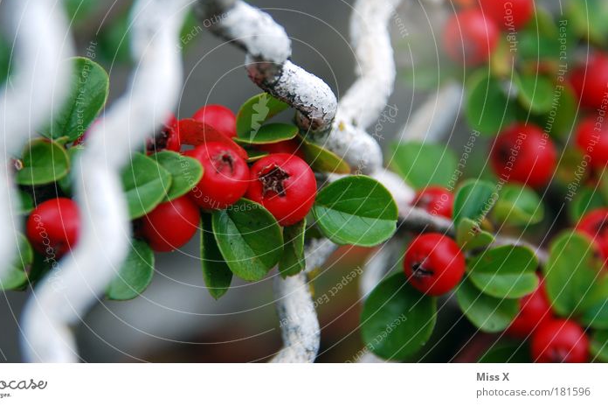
**Which sits further from the lens, the glossy red fruit at (283,186) or pixel (536,59)?**
It's pixel (536,59).

**Depth of the cluster of red berries at (210,191) from the viewer? A rough figure will do.**
I'd estimate 10 cm.

**From this vantage point, how far off is the green leaf at (397,318)? A rough figure will do.**
Its depth is about 12 cm.

**Give me the depth of pixel (347,197). A rough figure will do.**
10 cm.

**How far from the camera would you say pixel (285,230) is? A rough figure will do.**
Its depth is about 10 cm.

**How far away does pixel (84,153) sit from the point where this was shot? A rough figure will do.**
Estimated at 10 cm.

**Distance between the green leaf at (397,318) and the cluster of red berries at (210,191) please
A rough figure will do.**
Around 3 cm.

